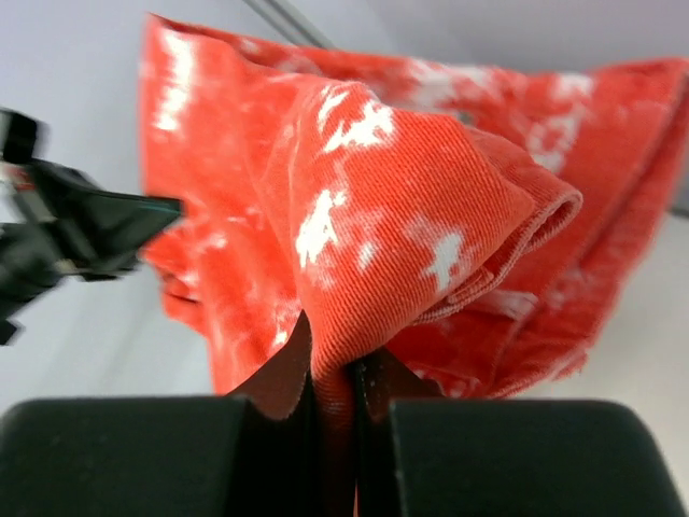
estimated depth of the spot at [412, 391] ... 8.0 centimeters
the spot at [614, 367] z distance from camera ... 32.8 centimeters
more distant: the spot at [80, 406] or the spot at [137, 295] ... the spot at [137, 295]
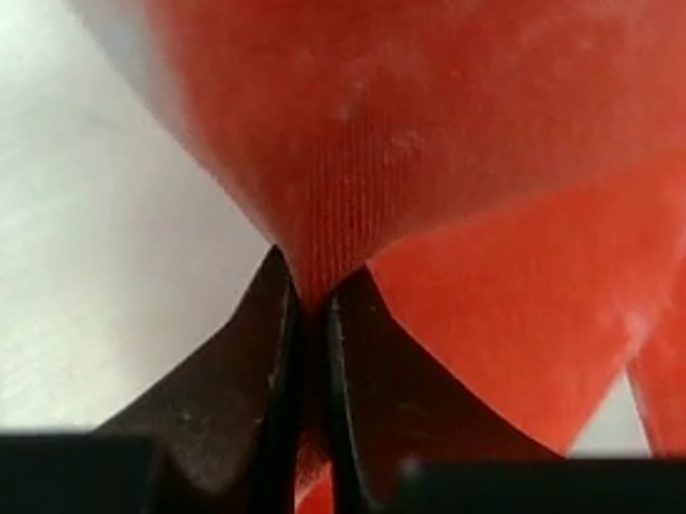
estimated depth of the spot at [150, 258] ... 30.0 centimeters
the spot at [143, 380] z distance from camera ... 30.9 centimeters
more distant: the spot at [338, 353] or the spot at [617, 430] ... the spot at [617, 430]
